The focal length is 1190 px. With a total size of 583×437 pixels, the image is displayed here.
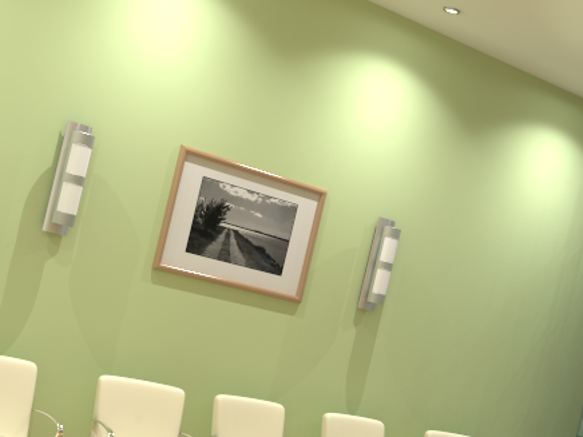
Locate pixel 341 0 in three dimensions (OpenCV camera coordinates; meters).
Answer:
(0.30, -1.28, 7.15)

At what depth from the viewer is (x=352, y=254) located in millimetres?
7319

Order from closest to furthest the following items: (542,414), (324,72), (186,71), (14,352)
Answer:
(14,352)
(186,71)
(324,72)
(542,414)

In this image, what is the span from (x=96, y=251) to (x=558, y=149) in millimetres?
3457

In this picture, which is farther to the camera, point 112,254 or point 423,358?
point 423,358

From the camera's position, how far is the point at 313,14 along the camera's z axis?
7.06 m

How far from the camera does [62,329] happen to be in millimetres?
6349

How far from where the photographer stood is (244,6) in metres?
6.81

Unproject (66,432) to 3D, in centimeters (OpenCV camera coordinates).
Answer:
(-120, 114, 639)

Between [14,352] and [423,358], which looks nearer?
[14,352]

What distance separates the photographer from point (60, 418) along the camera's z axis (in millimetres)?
6371

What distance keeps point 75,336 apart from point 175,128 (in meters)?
1.25

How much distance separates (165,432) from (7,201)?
4.78ft

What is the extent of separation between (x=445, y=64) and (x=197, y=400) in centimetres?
266

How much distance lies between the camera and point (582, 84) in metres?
7.93

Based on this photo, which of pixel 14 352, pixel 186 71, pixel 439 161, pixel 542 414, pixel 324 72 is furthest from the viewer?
pixel 542 414

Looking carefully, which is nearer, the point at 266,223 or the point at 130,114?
the point at 130,114

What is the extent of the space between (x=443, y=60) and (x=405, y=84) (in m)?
0.34

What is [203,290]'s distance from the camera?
6782mm

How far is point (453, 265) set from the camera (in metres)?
7.77

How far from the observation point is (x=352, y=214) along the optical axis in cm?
730

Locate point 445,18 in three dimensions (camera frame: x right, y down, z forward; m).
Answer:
(0.93, -1.20, 7.19)

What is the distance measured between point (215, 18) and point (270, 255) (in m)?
1.38
